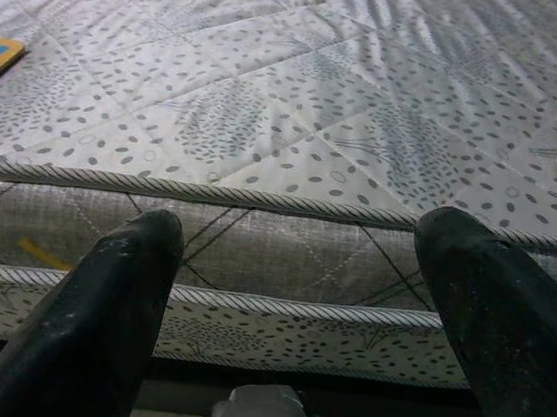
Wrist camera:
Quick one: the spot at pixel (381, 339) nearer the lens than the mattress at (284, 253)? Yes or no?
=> no
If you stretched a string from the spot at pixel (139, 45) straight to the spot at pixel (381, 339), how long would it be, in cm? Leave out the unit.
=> 34.2
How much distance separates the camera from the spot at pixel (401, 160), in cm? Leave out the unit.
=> 26.8
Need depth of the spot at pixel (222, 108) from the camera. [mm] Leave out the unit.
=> 292
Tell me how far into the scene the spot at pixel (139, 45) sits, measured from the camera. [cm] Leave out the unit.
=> 35.0
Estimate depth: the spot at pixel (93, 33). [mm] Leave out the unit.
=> 360
